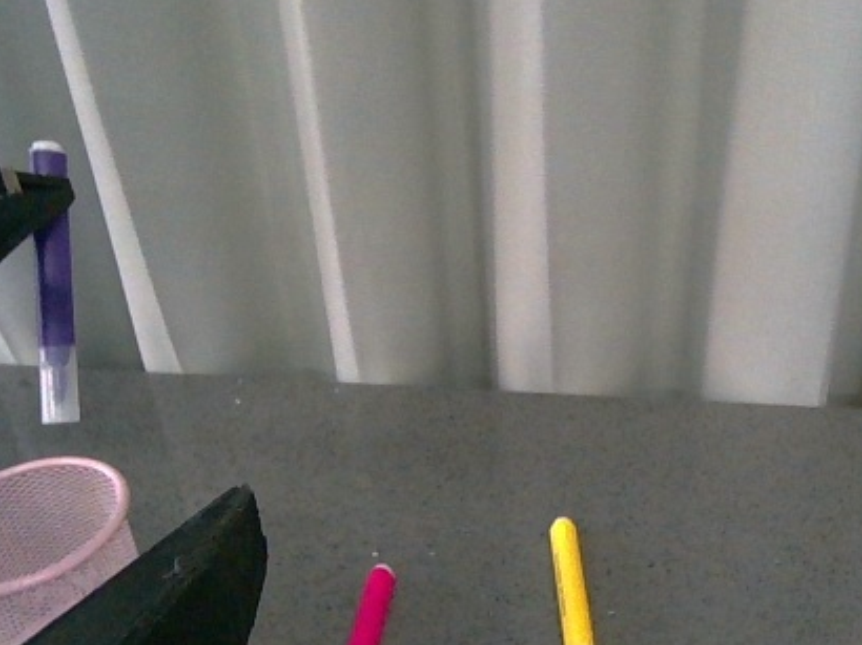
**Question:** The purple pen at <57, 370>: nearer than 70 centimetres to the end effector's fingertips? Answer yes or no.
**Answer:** Yes

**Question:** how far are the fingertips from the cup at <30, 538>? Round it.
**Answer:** 39 centimetres

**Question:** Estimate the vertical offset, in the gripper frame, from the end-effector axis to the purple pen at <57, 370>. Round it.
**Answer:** 15 centimetres down

